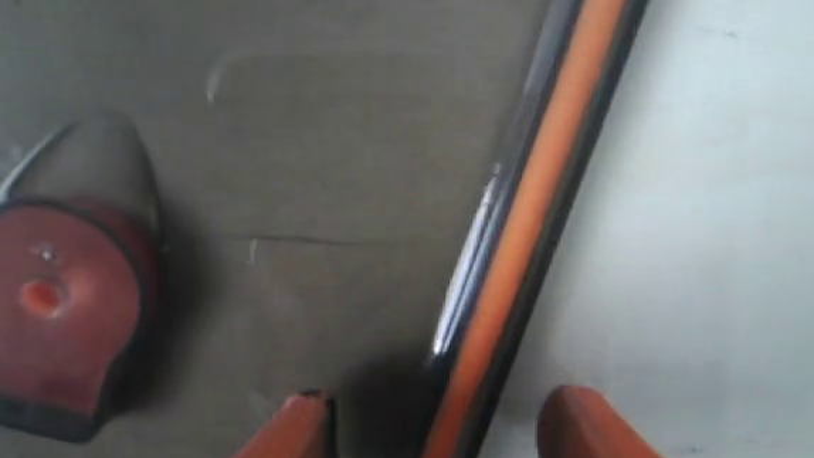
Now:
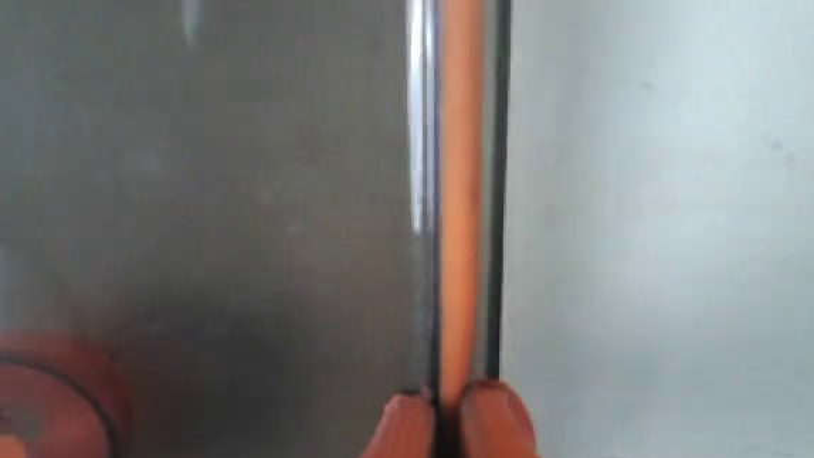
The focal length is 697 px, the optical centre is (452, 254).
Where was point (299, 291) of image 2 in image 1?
[339, 252]
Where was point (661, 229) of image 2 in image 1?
[765, 176]
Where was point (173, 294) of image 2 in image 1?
[196, 256]
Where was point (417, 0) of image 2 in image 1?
out of view
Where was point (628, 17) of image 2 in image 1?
out of view
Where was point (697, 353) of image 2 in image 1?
[801, 323]
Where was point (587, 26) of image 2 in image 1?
out of view
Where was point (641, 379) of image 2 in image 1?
[734, 353]
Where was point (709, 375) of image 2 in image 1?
out of view
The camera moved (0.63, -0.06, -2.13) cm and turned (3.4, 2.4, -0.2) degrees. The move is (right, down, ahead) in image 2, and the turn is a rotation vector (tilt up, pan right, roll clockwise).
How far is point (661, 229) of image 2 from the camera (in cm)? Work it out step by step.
Match in image 1: (765, 176)
Lens distortion: small
With the camera's turn undone = (765, 176) rotated by (-3.4, -2.4, 0.2) degrees = (729, 220)
Parallax in x = 729 - 661 = 68 px
Pixels from centre = 729 - 452 = 277 px
Depth = (focal length * move right - pixels from centre * move ahead) / parallax = (697 * 0.63 - 277 * (-2.13)) / 68 = (439.11 - (-590.01)) / 68 = 1029.12 / 68 = 15.1 cm
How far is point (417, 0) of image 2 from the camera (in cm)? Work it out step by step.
Match in image 1: out of view, so can't triangulate
Depth by eye: about 13.6 cm
